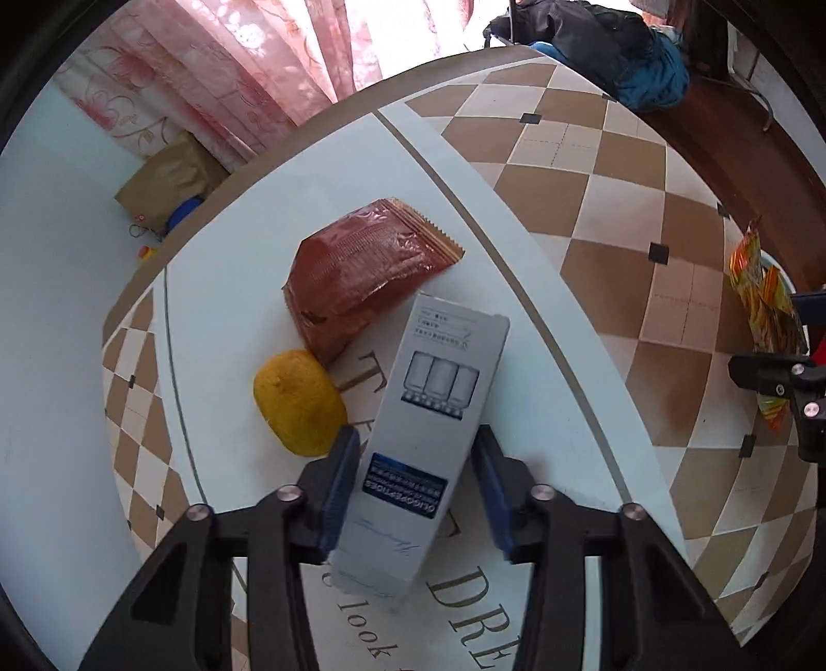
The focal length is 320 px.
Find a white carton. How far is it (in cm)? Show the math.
Location: (431, 438)
Edge pixels: (370, 435), (463, 467)
Apparent size = sqrt((463 - 370)^2 + (467 - 435)^2) = 98 px
Actual size ≈ 3.3 cm
Depth = focal length * actual size / apparent size = 320 * 3.3 / 98 = 10.8 cm
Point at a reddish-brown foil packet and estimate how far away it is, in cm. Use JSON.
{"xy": [362, 263], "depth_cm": 13.7}
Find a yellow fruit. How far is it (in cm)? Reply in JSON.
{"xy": [298, 401], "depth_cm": 12.6}
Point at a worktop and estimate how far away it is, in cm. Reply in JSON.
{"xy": [546, 403], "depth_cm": 12.6}
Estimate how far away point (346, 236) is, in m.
0.143
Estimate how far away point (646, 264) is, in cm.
12.6
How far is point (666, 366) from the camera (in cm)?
11.5
